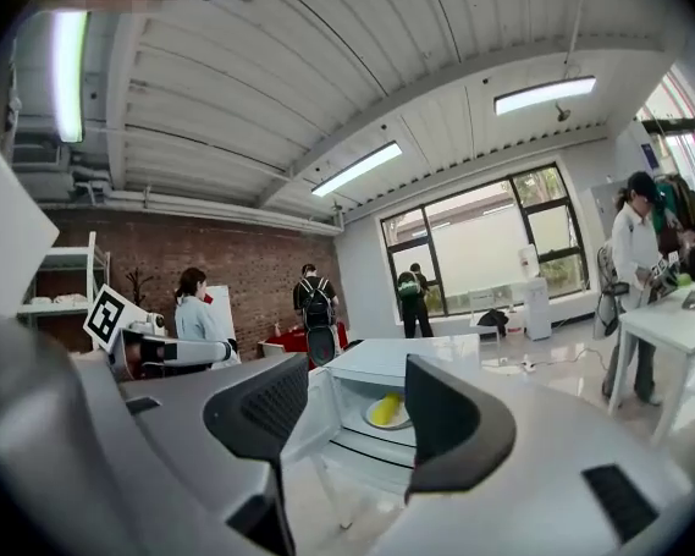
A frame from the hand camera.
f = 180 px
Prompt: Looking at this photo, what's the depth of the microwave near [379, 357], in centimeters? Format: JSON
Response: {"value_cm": 57.5}

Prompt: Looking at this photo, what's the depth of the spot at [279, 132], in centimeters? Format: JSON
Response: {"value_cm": 157.0}

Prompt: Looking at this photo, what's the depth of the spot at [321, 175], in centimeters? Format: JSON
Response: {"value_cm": 252.8}

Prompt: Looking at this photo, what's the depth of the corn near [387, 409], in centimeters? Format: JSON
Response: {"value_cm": 52.4}

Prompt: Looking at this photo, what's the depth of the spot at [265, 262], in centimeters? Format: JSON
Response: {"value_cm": 290.4}

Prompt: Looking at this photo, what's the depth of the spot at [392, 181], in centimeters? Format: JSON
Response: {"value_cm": 299.0}

